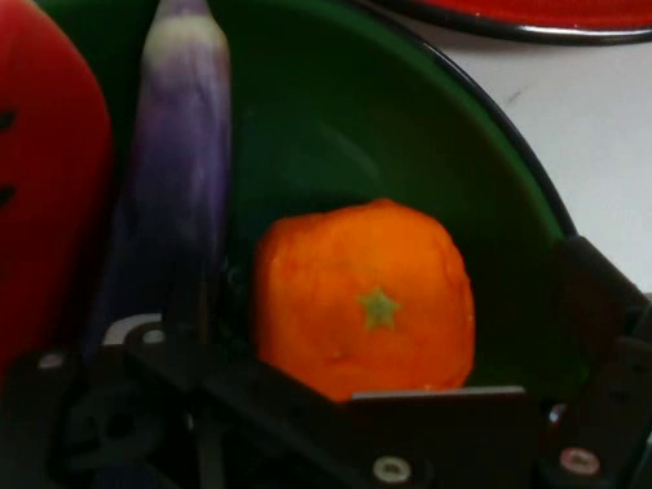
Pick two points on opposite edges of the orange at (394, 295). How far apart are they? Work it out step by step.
Real size ≈ 4.9 cm
Edges: (255, 312), (471, 287)
Apparent size = sqrt((471 - 255)^2 + (312 - 287)^2) = 217 px
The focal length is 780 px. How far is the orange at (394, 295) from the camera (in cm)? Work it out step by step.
Depth = focal length * real size / apparent size = 780 * 4.9 / 217 = 17.6 cm
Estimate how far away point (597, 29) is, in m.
0.210
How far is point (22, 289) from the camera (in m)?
0.178
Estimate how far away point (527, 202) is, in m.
0.201
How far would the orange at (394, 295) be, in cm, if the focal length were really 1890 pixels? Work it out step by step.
Depth = focal length * real size / apparent size = 1890 * 4.9 / 217 = 42.7 cm
